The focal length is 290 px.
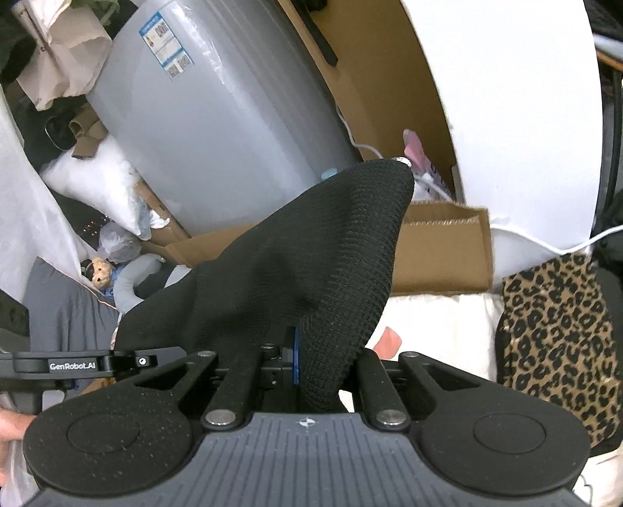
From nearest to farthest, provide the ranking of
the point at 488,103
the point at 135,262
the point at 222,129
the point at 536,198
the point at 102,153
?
the point at 488,103
the point at 536,198
the point at 222,129
the point at 102,153
the point at 135,262

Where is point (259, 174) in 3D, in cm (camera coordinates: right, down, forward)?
(-10.5, -18.4, 57.5)

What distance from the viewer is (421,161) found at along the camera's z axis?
19.39 inches

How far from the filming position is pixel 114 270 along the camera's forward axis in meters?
0.850

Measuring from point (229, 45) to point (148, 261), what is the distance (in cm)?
72.3

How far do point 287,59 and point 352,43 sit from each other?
0.161m

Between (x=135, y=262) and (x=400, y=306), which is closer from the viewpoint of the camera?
(x=400, y=306)

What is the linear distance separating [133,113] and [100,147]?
0.224 meters

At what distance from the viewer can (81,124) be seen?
563 millimetres

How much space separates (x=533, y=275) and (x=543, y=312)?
79mm

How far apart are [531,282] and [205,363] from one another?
0.496 m

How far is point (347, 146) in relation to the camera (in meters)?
0.745

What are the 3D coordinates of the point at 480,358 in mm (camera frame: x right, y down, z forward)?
(280, 154, 403)

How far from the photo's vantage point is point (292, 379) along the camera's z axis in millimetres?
87

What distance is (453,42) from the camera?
22.5 centimetres

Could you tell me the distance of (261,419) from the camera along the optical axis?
56 mm

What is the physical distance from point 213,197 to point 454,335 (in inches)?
23.61

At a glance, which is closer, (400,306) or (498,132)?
(498,132)

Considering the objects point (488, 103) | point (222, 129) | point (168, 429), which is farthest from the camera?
point (222, 129)

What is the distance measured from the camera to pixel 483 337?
421mm

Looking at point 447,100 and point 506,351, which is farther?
point 506,351

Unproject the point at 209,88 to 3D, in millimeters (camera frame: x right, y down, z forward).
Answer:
(-188, -326, 444)

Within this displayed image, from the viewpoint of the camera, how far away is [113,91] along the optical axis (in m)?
0.477
